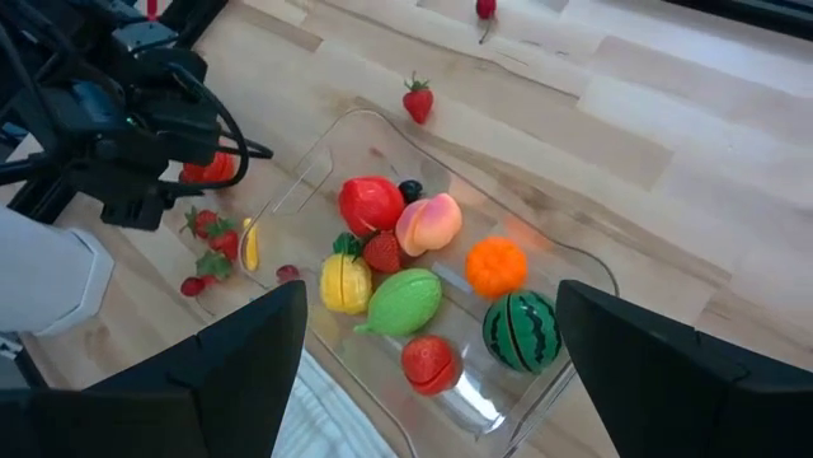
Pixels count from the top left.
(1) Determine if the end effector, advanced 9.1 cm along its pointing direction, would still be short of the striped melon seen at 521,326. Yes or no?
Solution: Yes
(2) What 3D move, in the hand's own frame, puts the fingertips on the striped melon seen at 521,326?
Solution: Right: 7.3 cm, down: 11.4 cm, forward: 15.6 cm
